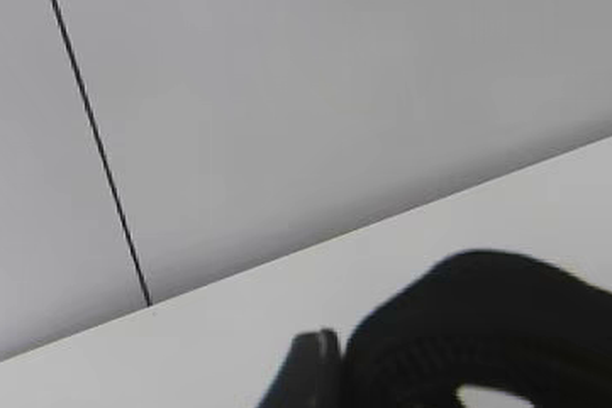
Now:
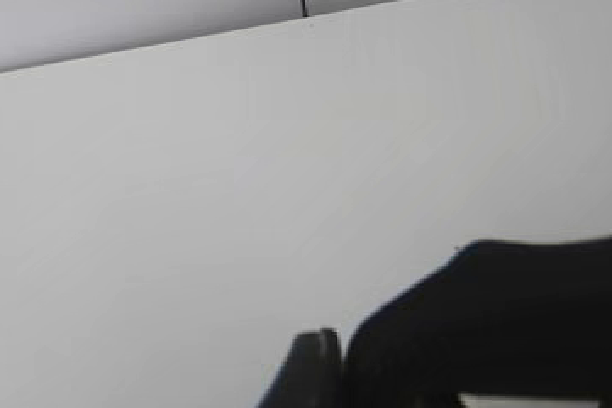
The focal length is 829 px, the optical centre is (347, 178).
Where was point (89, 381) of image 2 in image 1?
out of view
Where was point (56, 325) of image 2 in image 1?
out of view
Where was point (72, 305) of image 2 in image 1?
out of view
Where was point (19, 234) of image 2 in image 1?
out of view
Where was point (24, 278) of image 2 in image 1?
out of view
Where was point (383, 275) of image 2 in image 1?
out of view
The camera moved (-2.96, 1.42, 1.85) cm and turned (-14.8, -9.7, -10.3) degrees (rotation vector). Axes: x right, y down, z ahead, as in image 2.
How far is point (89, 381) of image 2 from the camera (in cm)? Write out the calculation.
In image 1: out of view, so can't triangulate
Depth ≈ 32.1 cm
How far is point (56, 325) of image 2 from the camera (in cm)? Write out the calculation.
In image 1: out of view, so can't triangulate
Depth ≈ 33.9 cm
